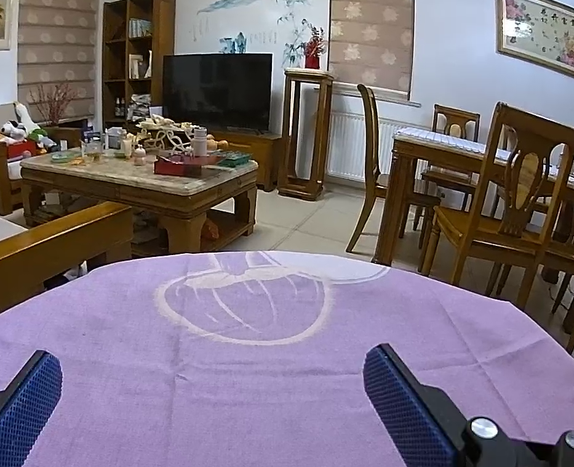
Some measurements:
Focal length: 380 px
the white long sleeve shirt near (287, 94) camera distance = white long sleeve shirt not visible
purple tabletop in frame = yes
